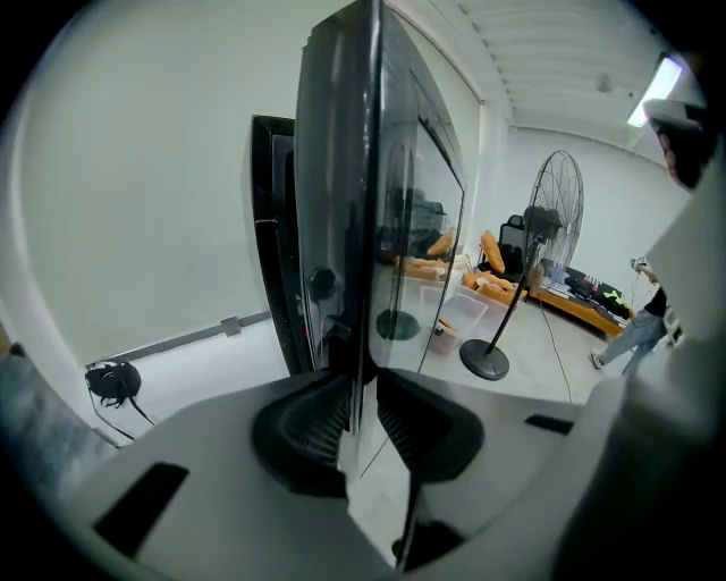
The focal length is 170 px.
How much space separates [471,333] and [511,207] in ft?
6.073

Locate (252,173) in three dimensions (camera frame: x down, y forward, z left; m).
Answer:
(-0.105, 0.123, 0.102)

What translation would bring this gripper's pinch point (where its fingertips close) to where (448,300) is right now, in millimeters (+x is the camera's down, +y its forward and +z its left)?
(84, 1539, -864)

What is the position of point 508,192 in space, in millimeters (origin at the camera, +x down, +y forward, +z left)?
(-1266, 1699, -1934)

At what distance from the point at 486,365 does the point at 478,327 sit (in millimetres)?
476

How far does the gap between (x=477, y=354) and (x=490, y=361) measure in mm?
112

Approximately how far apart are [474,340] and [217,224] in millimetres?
1742

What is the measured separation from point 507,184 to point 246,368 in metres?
3.154

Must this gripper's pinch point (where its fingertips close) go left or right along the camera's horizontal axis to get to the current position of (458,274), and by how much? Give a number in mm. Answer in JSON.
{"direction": "right", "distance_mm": 999}

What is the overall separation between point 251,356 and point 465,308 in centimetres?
169.8

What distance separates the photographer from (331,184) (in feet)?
0.243

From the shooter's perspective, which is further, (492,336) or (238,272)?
(492,336)

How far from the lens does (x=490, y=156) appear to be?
147.2 centimetres

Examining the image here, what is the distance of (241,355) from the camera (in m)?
0.626

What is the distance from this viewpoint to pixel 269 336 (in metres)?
0.748

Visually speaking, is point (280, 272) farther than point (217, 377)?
No

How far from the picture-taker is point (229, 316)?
2.206 ft

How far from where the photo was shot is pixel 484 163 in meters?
1.553

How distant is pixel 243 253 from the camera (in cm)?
60.9

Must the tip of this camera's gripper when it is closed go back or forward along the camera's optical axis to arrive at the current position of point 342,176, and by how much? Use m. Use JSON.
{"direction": "back", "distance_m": 0.039}

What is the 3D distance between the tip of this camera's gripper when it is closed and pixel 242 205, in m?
0.721

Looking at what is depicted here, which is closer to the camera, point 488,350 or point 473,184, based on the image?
point 488,350

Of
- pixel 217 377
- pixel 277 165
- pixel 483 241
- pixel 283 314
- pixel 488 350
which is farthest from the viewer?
pixel 483 241

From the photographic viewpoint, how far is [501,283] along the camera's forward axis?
1390 mm

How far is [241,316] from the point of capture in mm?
712

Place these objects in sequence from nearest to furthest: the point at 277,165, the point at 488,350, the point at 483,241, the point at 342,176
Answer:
the point at 342,176, the point at 277,165, the point at 488,350, the point at 483,241

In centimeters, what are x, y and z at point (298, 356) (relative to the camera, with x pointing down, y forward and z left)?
(8.9, 19.9, 8.2)
